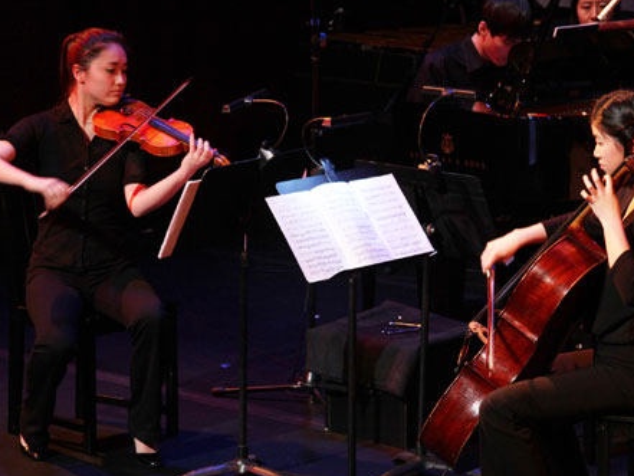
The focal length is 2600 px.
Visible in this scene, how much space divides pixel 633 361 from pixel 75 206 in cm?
304

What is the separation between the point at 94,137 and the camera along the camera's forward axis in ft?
31.1

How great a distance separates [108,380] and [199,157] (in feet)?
7.65

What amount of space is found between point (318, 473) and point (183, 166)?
115cm

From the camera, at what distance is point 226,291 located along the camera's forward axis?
1351 cm

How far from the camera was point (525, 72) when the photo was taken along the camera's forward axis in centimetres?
1112

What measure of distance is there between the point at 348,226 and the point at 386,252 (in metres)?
0.14

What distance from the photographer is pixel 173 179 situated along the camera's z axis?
8957mm

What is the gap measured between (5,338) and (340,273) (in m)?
4.71

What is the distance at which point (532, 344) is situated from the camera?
7.23 metres

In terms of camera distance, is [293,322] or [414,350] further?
[293,322]

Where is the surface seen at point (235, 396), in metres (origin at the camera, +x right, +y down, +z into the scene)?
(-0.33, 0.63, 10.40)

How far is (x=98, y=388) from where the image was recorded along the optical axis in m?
10.6

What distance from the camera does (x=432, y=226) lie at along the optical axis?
28.7 feet

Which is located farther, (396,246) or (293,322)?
(293,322)

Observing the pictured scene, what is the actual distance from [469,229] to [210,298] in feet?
15.3

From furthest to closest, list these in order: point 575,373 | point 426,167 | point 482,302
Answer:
point 482,302 > point 426,167 > point 575,373

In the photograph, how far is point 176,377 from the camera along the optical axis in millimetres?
9522

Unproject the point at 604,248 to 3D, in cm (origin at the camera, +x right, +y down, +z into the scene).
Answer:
(87, 3, 783)

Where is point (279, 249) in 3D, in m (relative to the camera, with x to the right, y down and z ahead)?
(-0.22, 0.07, 15.24)

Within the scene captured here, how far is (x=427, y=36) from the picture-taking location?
1711 cm

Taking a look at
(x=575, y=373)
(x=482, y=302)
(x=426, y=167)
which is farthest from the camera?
(x=482, y=302)

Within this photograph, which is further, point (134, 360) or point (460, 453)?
point (134, 360)
